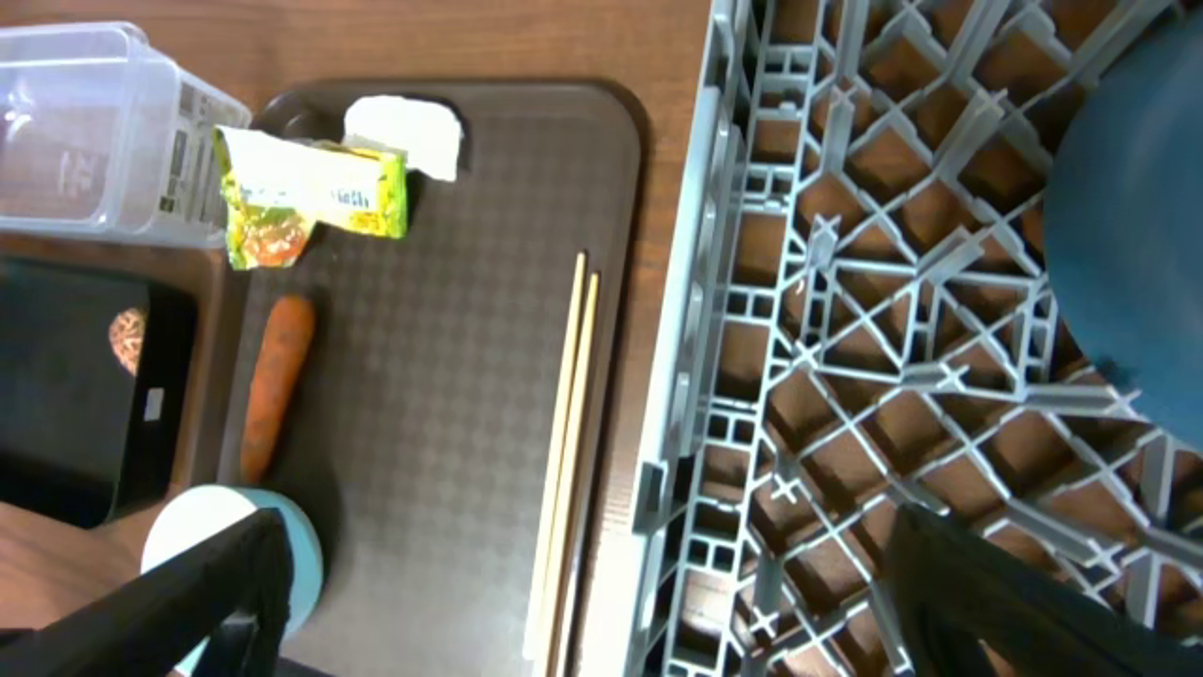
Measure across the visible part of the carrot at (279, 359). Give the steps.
Real size ≈ 13.0 cm
Opposite edges: (242, 473), (300, 298)
Size in the image = √((300 - 242)² + (473 - 298)²) = 184 px
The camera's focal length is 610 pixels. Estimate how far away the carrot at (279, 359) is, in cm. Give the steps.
Depth = focal length × real size / size in the image = 610 × 13.0 / 184 = 43.1 cm
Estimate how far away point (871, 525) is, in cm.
30.7
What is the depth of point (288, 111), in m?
0.44
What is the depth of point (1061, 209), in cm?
23.8
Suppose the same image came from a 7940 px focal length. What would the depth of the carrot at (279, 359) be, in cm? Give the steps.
Depth = focal length × real size / size in the image = 7940 × 13.0 / 184 = 561.0 cm
